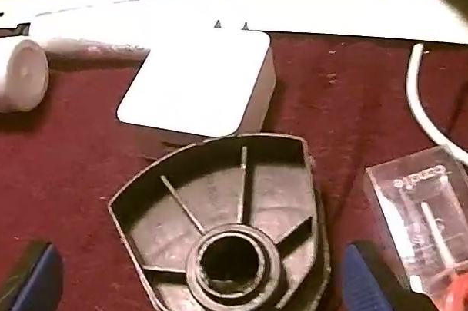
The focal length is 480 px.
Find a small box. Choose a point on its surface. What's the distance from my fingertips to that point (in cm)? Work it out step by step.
Where the fingertips would meet: at (205, 250), depth ≈ 12.9 cm
Small box: at (208, 82), depth ≈ 16.3 cm
Ahead = object depth - fingertip depth = 16.3 - 12.9 = 3.4 cm
Right of the fingertips ≈ 0.1 cm
Down from the fingertips ≈ -4.9 cm
Distance = √(ahead² + right² + down²) = √(3.4² + 0.1² + (-4.9)²) = 6.0 cm
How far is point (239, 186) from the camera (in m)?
0.141
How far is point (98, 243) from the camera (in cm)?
15.9
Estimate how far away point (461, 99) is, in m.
0.157
